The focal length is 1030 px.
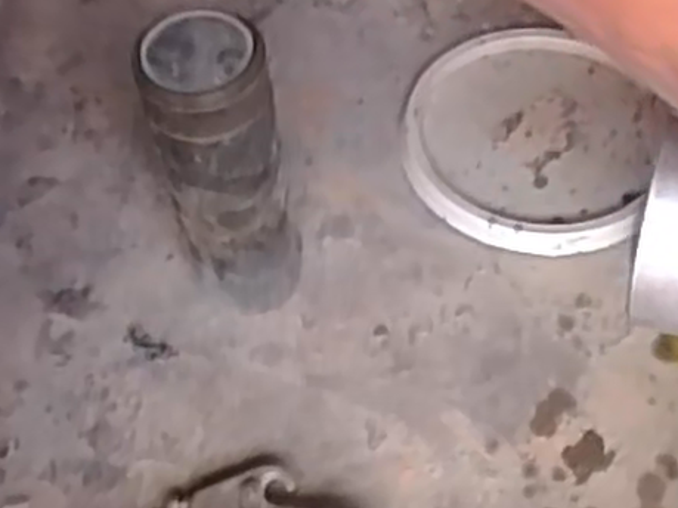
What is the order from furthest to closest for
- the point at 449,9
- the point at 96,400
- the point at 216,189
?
1. the point at 449,9
2. the point at 96,400
3. the point at 216,189

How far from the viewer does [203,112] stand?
1.740ft

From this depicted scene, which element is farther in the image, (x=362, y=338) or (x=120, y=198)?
(x=120, y=198)

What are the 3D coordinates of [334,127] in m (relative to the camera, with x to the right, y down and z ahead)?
(-0.003, -0.094, 0.782)

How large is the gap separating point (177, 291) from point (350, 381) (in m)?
0.139

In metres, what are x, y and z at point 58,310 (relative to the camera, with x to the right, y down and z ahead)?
(-0.191, 0.039, 0.711)

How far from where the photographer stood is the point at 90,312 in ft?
2.326

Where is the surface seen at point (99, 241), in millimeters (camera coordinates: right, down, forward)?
(-169, -8, 741)

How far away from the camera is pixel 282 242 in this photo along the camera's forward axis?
25.58 inches

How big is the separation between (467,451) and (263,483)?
5.04 inches

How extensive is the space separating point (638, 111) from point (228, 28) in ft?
1.231

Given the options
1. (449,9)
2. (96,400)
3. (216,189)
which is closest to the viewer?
(216,189)

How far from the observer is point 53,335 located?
70.1 cm

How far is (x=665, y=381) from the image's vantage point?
0.652 metres

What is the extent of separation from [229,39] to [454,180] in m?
0.250

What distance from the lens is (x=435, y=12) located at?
85.3 centimetres

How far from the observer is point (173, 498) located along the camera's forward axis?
2.031ft

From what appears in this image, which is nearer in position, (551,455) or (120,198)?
(551,455)

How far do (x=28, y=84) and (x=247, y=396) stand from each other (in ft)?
1.114

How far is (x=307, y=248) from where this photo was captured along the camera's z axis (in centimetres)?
72.7

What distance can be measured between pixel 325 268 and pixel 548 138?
19.4 centimetres

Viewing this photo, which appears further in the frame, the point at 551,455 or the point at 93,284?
the point at 93,284

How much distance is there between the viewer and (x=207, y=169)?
56.6cm
